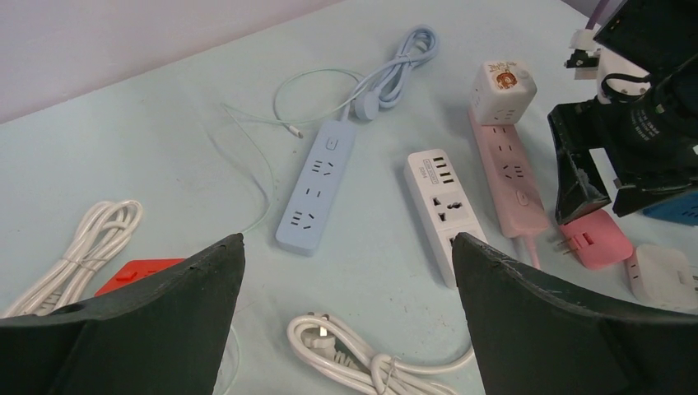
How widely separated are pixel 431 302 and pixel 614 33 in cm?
27.5

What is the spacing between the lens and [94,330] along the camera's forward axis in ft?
0.207

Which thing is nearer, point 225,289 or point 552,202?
point 225,289

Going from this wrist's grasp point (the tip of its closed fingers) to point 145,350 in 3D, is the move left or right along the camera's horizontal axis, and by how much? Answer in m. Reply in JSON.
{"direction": "left", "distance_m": 0.045}

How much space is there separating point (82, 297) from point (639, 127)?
1.763 ft

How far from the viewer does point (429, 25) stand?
1.762 feet

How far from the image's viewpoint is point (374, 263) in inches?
15.14

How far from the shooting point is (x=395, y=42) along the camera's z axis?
57.0cm

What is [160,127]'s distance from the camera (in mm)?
469

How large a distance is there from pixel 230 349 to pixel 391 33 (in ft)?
1.689

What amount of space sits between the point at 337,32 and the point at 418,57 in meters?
0.153

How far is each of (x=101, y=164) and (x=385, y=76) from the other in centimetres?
38.5

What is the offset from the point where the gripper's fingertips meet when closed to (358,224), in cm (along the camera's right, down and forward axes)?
(0.9, 1.1, 25.8)

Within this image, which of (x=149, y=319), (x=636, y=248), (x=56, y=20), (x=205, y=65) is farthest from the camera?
(x=205, y=65)

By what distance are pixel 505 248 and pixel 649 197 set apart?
0.460ft

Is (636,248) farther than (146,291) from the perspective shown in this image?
Yes

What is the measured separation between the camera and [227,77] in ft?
1.702

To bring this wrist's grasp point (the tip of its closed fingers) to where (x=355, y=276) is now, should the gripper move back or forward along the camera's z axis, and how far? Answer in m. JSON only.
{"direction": "forward", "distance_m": 0.227}

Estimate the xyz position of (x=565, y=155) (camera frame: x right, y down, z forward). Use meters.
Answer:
(0.211, -0.042, 0.347)

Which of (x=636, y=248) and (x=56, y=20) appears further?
(x=56, y=20)

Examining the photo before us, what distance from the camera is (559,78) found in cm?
54.0

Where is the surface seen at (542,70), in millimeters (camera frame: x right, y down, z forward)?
(296, -199, 547)

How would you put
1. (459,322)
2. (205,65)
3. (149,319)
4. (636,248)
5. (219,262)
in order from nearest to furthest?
(149,319)
(219,262)
(459,322)
(636,248)
(205,65)

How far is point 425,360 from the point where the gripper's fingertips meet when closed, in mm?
243

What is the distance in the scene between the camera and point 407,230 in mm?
405

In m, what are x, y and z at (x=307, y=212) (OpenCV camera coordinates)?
(-0.048, 0.016, 0.382)

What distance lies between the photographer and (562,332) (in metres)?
0.071
